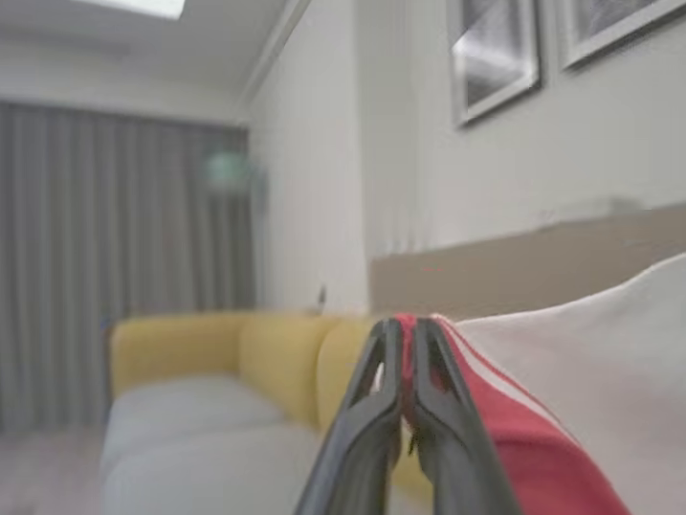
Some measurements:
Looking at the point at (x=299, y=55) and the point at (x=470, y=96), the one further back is the point at (x=299, y=55).
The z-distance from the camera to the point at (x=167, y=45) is 3.06 m.
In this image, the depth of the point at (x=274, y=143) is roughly 3.05 m.
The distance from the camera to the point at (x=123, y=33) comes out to 2.95 m.
